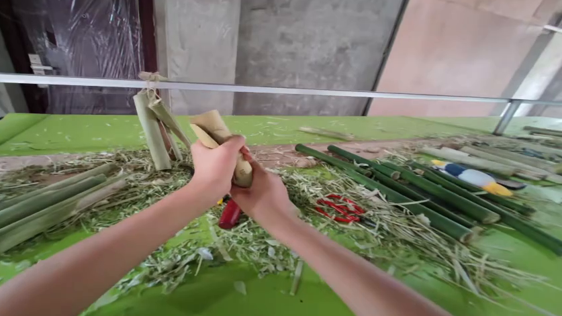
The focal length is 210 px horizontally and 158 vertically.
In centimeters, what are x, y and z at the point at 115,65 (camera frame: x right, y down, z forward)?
(-136.6, -101.2, 145.8)

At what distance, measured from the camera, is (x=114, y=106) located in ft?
5.29

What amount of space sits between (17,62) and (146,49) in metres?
0.91

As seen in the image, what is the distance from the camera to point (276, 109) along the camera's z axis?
2.52 m

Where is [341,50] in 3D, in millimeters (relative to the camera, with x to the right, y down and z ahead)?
(724, -1717, 2514)

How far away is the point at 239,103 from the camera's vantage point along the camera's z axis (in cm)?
225.5

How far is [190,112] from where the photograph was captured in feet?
5.36

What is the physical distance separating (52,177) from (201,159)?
1.491 ft

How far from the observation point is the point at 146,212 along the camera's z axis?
0.674 feet

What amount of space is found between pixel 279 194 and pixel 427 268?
0.794 feet

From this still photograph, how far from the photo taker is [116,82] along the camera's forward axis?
44.4 cm

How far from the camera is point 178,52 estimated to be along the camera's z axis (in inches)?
50.25

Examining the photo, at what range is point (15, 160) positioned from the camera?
44.2 cm

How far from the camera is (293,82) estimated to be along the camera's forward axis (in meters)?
2.40

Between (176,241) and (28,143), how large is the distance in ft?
2.29

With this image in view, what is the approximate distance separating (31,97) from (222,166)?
7.400 feet

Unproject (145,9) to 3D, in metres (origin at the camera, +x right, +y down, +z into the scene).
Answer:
(-0.994, -1.455, 1.259)
